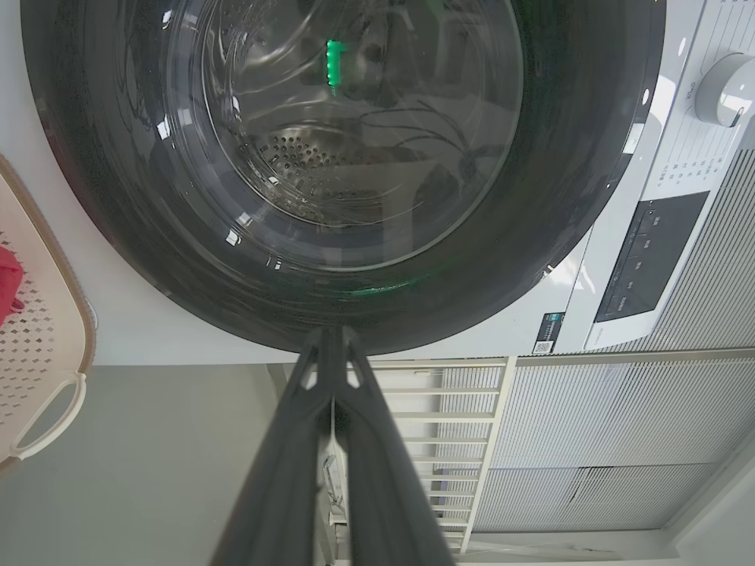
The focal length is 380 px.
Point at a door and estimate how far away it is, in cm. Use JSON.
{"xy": [141, 237], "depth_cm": 37.7}
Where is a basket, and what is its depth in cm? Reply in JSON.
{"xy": [56, 346], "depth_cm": 47.5}
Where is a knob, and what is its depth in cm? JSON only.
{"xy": [732, 86], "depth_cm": 32.8}
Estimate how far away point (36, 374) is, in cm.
45.4
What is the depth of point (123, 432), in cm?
75.8
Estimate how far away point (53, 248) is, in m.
0.434
